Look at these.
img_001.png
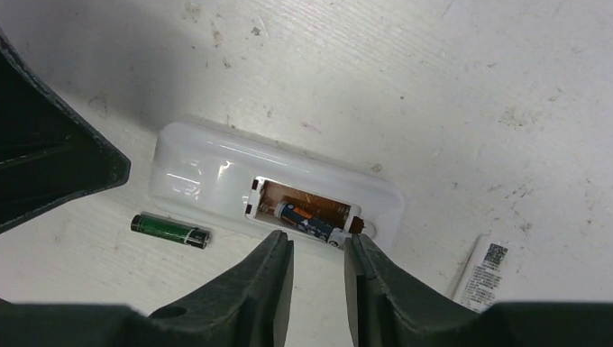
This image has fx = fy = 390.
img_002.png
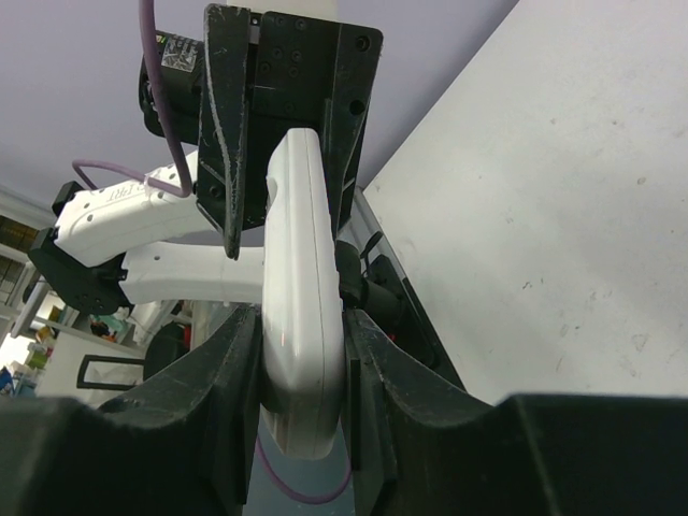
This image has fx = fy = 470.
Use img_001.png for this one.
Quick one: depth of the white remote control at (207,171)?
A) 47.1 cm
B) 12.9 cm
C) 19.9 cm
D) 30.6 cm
C)
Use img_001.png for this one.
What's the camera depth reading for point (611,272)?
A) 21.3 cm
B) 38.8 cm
A)
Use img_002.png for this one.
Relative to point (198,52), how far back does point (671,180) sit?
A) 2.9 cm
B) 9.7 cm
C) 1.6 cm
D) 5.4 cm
B)
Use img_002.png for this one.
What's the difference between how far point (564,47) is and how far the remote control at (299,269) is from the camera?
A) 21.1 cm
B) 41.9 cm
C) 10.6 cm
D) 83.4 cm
B)
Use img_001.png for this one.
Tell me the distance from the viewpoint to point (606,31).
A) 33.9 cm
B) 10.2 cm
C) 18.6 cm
C)
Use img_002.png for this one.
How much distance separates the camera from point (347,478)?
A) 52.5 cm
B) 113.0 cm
A)
